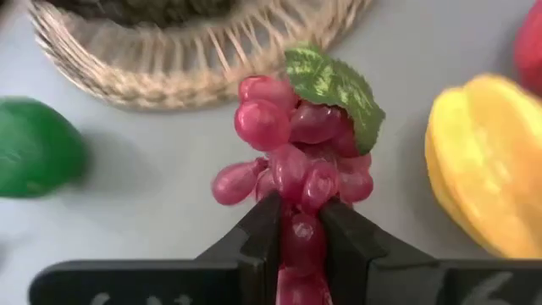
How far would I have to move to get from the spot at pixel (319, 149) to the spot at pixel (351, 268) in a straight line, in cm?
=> Around 5.2 centimetres
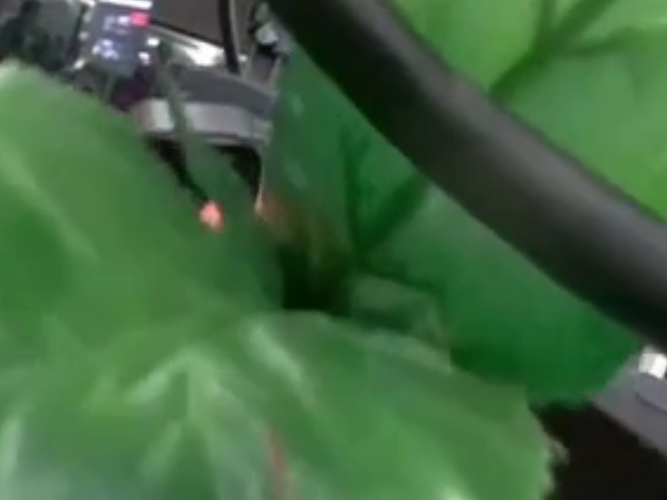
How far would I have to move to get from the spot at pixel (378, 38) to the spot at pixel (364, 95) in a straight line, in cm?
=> Around 0.4 centimetres
